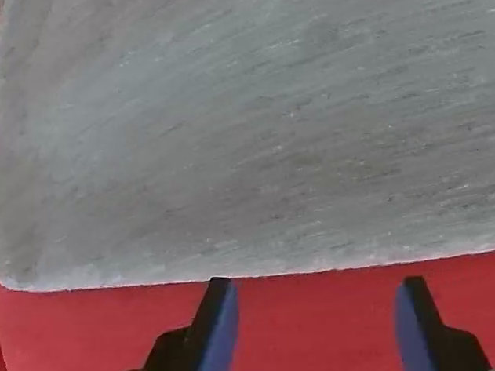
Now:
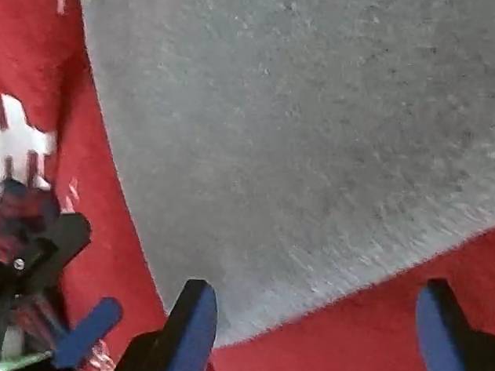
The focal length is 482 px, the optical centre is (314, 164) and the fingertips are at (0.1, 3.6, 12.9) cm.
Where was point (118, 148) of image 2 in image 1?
out of view
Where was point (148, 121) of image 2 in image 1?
[29, 119]
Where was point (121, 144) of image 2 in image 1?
out of view
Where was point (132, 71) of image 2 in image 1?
[29, 73]
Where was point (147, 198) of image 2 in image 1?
[8, 174]
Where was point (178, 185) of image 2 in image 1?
[37, 175]
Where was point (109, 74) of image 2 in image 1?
[8, 57]
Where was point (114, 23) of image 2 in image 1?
[28, 22]
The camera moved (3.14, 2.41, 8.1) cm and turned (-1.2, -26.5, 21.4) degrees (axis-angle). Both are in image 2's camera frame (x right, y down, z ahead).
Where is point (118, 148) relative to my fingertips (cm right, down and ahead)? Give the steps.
In image 1: out of view, so can't triangulate
Depth ≈ 21.7 cm
Right of the camera ≈ -9.4 cm
Down from the camera ≈ -0.7 cm
From the fingertips = (right, down, depth) - fingertips = (-9.4, -0.7, 21.7) - (0.1, 3.6, 12.9) = (-9.5, -4.3, 8.8) cm
If I closed now, would that point be between the fingertips? no
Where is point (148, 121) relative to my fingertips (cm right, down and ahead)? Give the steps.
In image 1: (29, 119)
Lens distortion: too large to triangulate
Depth ≈ 19.4 cm
Right of the camera ≈ -7.0 cm
Down from the camera ≈ -1.8 cm
From the fingertips = (right, down, depth) - fingertips = (-7.0, -1.8, 19.4) - (0.1, 3.6, 12.9) = (-7.1, -5.4, 6.5) cm
If I closed now, would that point be between the fingertips? no
